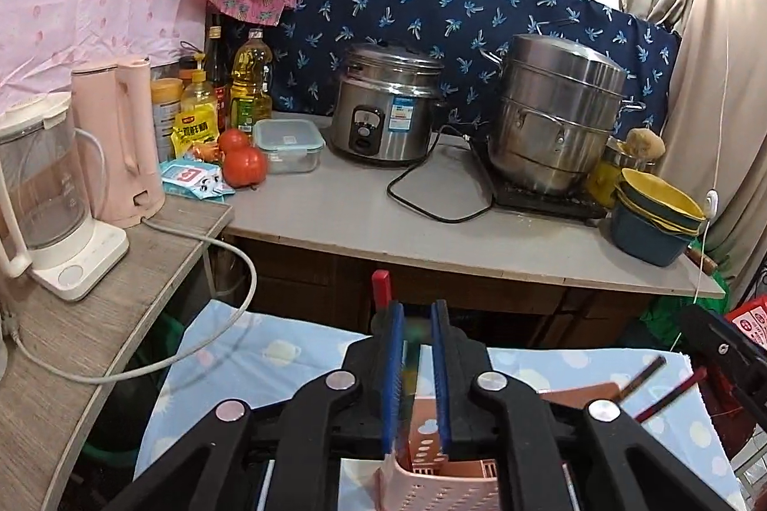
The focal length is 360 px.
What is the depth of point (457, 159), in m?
0.978
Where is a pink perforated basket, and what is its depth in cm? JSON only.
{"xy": [441, 500], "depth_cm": 20.7}
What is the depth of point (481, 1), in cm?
86.7
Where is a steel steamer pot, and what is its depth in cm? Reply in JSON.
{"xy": [558, 116], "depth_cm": 66.0}
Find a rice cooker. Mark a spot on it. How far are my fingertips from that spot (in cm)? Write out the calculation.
Where the fingertips would meet: at (416, 310), depth: about 13.1 cm
Rice cooker: at (385, 108), depth: about 74.1 cm
Ahead = object depth - fingertip depth = 74.1 - 13.1 = 61.0 cm
Right of the fingertips: about -6.7 cm
Down from the fingertips: about -26.3 cm
Straight-line distance = sqrt(ahead^2 + right^2 + down^2) = sqrt(61.0^2 + (-6.7)^2 + (-26.3)^2) = 66.8 cm
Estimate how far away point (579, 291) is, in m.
0.774
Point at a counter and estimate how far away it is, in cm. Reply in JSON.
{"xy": [358, 228], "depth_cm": 59.6}
